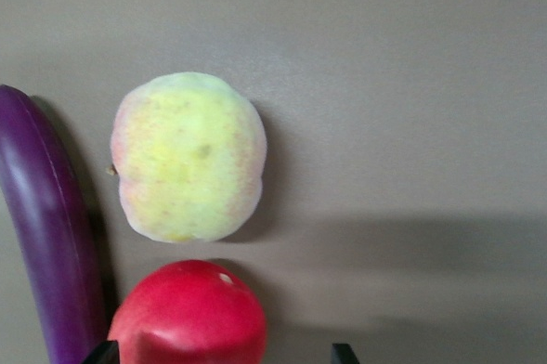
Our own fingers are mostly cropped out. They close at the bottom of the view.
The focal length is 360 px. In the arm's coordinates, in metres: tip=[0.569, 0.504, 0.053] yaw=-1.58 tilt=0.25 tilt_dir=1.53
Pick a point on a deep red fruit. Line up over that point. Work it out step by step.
Deep red fruit: at (188, 328)
Where the gripper would land: (228, 351)
Gap right in the picture ≈ -0.015 m
Gap up in the picture ≈ 0.014 m
Picture right, in the arm's axes = (cos(yaw), sin(yaw)) = (cos(-1.58), sin(-1.58)) = (-0.009, -1.000)
Picture up, in the arm's axes = (-sin(yaw), cos(yaw)) = (1.000, -0.009)
Move = gap right × picture right + gap up × picture up = -0.015 × (-0.009, -1.000) + 0.014 × (1.000, -0.009) = (0.014, 0.015) m
Target = tip + move = (0.569, 0.504) + (0.014, 0.015) = (0.583, 0.519) m
Length of the move = √(0.014² + 0.015²) = 0.021 m
Lined up to begin with (within 0.02 m)? 0.021 ≥ 0.02, so no
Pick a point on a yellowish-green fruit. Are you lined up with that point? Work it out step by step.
Yellowish-green fruit: at (188, 139)
Where the gripper would land: (228, 351)
Gap right in the picture ≈ -0.009 m
Gap up in the picture ≈ 0.093 m
Picture right, in the arm's axes = (cos(yaw), sin(yaw)) = (cos(-1.58), sin(-1.58)) = (-0.009, -1.000)
Picture up, in the arm's axes = (-sin(yaw), cos(yaw)) = (1.000, -0.009)
Move = gap right × picture right + gap up × picture up = -0.009 × (-0.009, -1.000) + 0.093 × (1.000, -0.009) = (0.093, 0.008) m
Target = tip + move = (0.569, 0.504) + (0.093, 0.008) = (0.662, 0.512) m
Length of the move = √(0.093² + 0.008²) = 0.093 m
Lined up (within 0.02 m)? 0.093 ≥ 0.02, so no
